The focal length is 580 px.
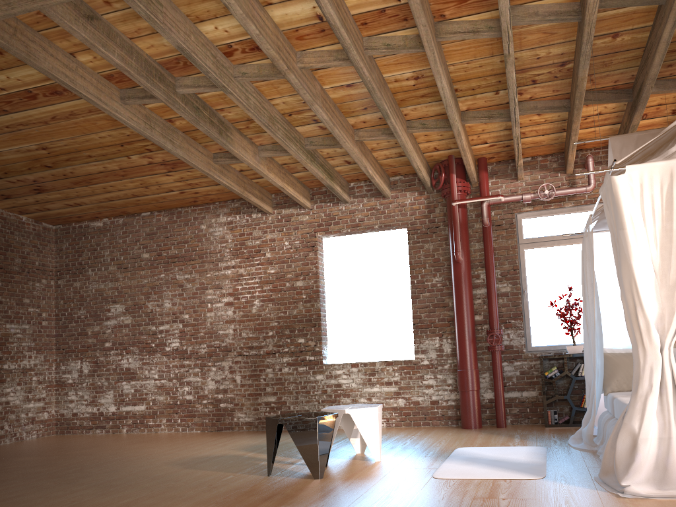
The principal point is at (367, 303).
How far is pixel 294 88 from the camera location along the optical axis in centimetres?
551

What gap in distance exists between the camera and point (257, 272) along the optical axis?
8.42m

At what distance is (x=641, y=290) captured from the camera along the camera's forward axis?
3696 millimetres

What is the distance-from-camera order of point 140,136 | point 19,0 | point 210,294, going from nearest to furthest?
point 19,0
point 140,136
point 210,294

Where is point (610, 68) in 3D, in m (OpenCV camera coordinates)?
(2.25, -2.17, 5.39)

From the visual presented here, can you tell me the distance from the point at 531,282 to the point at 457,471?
353 centimetres

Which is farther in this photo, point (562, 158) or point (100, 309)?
point (100, 309)

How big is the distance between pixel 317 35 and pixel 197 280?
4862 millimetres

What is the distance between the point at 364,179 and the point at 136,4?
4.43m

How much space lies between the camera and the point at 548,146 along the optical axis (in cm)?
714

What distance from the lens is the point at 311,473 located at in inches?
182

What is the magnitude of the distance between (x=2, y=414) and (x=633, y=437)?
837 centimetres

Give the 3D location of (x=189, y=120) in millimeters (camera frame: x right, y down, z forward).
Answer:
(-1682, -1726, 5482)

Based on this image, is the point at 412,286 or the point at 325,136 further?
the point at 412,286

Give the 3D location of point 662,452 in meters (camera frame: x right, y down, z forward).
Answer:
(1.83, 0.92, 3.61)

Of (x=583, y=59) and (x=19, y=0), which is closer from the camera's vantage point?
(x=19, y=0)

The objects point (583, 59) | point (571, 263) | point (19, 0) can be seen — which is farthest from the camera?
point (571, 263)

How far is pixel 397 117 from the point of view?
5.81 m

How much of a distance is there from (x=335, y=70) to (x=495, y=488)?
3.76 metres

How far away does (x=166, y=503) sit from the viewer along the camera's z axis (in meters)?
4.09

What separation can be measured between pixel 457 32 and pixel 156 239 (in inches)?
236

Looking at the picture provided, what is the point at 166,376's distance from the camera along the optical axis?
8714mm

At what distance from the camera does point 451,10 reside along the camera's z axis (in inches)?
175
